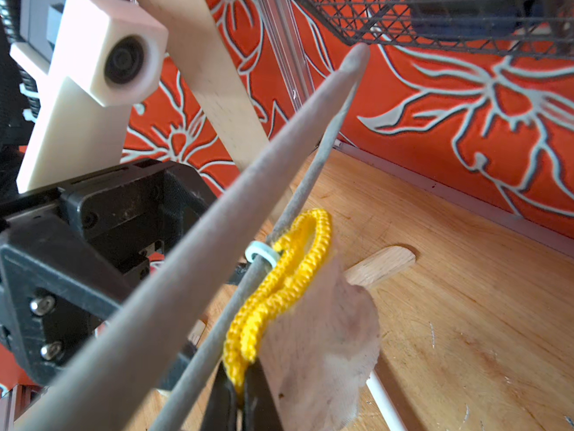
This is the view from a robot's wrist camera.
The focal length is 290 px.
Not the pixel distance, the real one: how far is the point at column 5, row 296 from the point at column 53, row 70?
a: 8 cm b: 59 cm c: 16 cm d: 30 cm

a

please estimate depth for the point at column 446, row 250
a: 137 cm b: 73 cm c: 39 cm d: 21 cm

c

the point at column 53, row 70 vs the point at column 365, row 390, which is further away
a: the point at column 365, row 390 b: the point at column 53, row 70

a

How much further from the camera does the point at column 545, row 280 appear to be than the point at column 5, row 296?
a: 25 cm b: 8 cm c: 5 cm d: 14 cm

a

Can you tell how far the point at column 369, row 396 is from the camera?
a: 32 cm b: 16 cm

a

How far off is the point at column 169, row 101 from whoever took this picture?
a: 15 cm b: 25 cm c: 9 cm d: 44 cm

d

